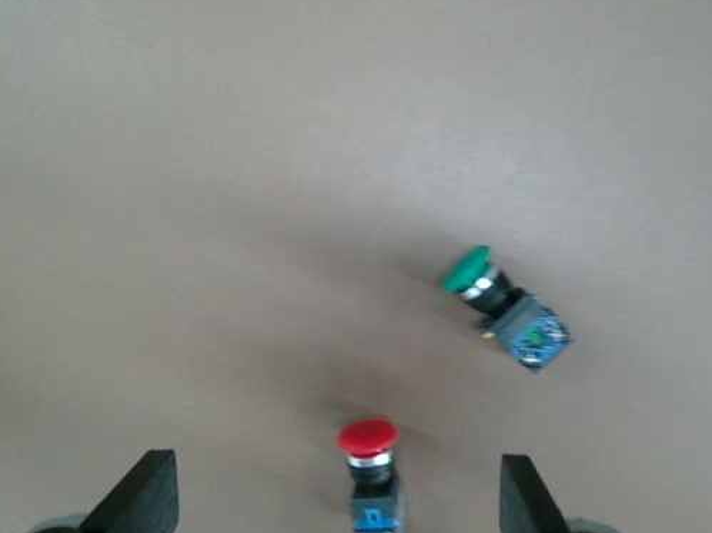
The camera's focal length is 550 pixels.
What's the distance from my viewpoint to pixel (141, 312)?
A: 394 mm B: 90 mm C: 189 mm

A

In the actual world, pixel (206, 141) is how far from pixel (141, 312)?
A: 128 mm B: 237 mm

A

Distance, pixel (246, 157) to pixel (267, 500)?
A: 241 mm B: 867 mm C: 457 mm D: 1643 mm

A

What is the depth value of pixel (206, 141)?
A: 374 mm B: 266 mm C: 526 mm D: 189 mm

A

Guess how far pixel (267, 500) is from the lens.
A: 586 mm B: 395 mm

B

the depth at pixel (246, 157)?
A: 371 mm B: 111 mm C: 202 mm

A

